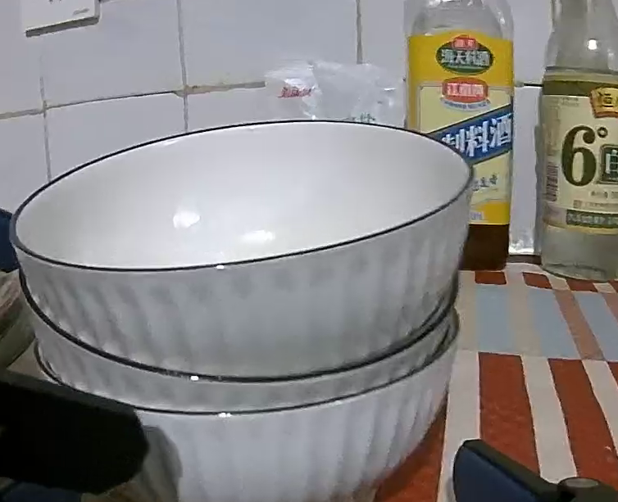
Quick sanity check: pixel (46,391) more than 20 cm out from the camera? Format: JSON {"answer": false}
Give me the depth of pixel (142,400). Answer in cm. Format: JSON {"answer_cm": 11.9}
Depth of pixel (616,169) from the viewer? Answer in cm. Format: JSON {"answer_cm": 37.5}
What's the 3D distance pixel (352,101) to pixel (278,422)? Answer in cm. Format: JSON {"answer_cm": 36.9}
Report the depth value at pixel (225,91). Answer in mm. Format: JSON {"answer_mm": 502}
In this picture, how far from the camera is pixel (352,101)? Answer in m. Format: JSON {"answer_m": 0.456}
